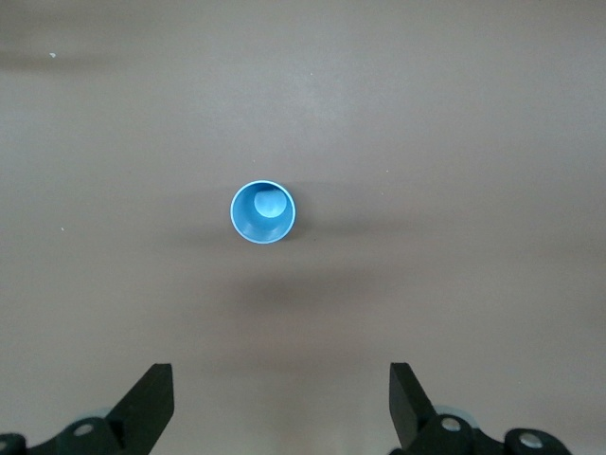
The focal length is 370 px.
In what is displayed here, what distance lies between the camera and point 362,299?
1.932 ft

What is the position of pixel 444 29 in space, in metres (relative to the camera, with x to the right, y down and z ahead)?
(0.192, -0.279, 0.504)

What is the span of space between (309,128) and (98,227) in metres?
0.355

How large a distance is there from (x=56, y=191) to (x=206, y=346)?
33.2 cm

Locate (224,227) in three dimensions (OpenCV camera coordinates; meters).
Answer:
(-0.124, -0.007, 0.562)

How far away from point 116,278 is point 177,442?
0.314 m

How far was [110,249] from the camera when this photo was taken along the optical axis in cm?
56.6

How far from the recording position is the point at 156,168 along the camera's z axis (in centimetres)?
54.1

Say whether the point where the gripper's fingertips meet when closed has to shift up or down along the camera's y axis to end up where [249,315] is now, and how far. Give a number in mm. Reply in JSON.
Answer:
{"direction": "down", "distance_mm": 72}

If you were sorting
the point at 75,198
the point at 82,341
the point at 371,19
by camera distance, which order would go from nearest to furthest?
the point at 371,19
the point at 75,198
the point at 82,341

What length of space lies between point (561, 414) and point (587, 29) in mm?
617

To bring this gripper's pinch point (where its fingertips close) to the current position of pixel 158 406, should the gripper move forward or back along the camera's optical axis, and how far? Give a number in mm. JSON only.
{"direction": "back", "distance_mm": 28}

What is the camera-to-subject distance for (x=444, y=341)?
1.988 feet

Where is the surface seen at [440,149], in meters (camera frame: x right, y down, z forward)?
(0.199, -0.121, 0.540)

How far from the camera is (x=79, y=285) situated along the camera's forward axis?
1.896 ft

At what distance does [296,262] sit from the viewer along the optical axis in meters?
0.575

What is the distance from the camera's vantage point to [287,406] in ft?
2.064

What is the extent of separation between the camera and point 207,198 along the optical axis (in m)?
0.552

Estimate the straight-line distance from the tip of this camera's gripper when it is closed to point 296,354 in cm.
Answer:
46.6

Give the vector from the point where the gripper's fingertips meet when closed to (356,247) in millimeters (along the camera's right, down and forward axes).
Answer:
(89, -37, 407)

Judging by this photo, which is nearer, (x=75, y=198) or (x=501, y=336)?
(x=75, y=198)

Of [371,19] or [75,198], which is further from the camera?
[75,198]

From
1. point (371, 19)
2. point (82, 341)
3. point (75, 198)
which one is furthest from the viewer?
point (82, 341)

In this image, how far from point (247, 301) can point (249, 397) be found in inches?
6.90

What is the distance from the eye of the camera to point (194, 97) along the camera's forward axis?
1.705 ft

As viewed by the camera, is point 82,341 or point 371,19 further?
point 82,341

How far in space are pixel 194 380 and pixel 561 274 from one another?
62.7 cm
